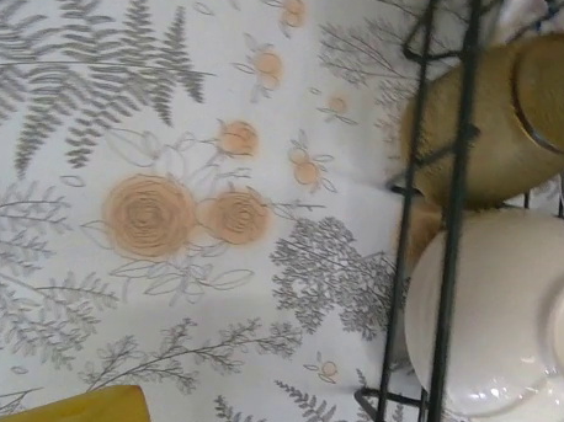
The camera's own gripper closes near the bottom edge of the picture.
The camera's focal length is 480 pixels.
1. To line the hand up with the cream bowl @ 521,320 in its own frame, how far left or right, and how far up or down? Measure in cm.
You'd move 6.9 cm to the right and 4.6 cm down.
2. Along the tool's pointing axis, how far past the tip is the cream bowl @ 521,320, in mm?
Approximately 89 mm.
